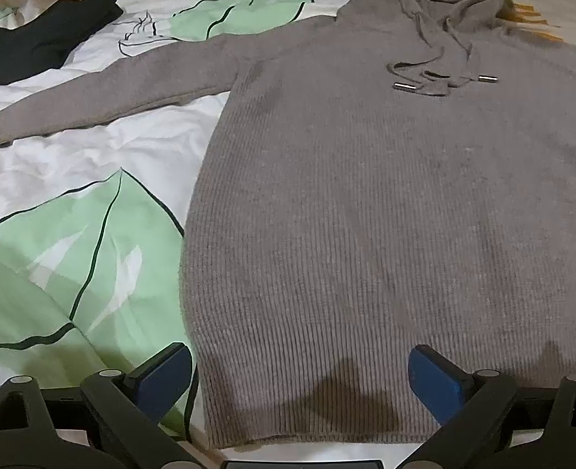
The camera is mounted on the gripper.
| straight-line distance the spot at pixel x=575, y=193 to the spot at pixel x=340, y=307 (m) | 0.191 |
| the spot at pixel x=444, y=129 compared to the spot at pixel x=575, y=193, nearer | spot at pixel x=575, y=193 |
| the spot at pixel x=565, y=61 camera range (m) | 0.363 |
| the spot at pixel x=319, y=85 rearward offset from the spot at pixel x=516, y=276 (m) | 0.140 |
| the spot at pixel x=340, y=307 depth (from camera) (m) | 0.205 |
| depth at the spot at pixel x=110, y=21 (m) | 0.568 |
